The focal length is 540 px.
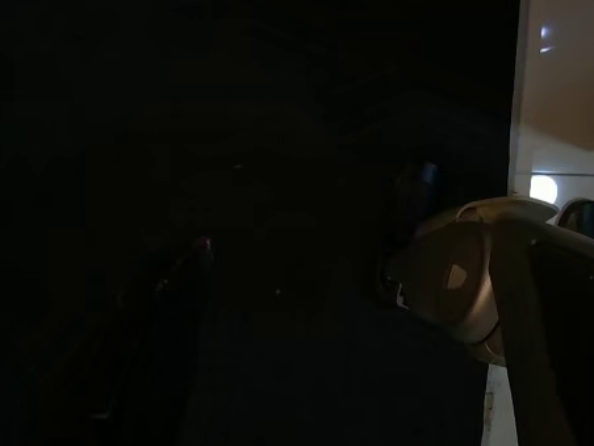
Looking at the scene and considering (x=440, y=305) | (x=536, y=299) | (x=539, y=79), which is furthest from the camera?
(x=539, y=79)

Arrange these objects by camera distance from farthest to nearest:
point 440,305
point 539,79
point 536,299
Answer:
point 539,79
point 440,305
point 536,299

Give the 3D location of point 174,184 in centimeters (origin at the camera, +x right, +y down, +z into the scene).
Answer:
(-14.3, -4.5, 64.3)

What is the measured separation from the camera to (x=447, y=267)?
30.9cm

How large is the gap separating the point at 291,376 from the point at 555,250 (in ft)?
1.980

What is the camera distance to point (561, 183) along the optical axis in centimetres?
62.6

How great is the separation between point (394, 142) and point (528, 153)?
0.528 feet

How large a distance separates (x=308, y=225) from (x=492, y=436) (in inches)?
14.09

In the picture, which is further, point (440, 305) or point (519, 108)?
point (519, 108)

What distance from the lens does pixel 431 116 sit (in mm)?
631

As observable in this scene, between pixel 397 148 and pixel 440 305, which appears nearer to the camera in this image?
pixel 440 305

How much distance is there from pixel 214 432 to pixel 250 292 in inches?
6.88

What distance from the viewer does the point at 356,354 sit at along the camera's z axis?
0.662 meters

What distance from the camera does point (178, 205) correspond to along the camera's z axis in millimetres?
646

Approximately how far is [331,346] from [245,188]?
219mm

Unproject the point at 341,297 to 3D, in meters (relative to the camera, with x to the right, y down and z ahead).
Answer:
(0.055, 0.091, 0.654)

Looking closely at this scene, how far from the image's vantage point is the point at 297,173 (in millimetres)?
638

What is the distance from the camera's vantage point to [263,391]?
0.663 m

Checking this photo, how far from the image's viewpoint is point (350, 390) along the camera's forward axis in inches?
26.29

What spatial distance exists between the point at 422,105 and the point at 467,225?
1.188ft

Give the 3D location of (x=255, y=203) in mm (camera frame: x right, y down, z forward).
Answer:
(-47, -24, 643)

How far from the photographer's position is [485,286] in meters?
0.261

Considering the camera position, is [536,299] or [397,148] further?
[397,148]
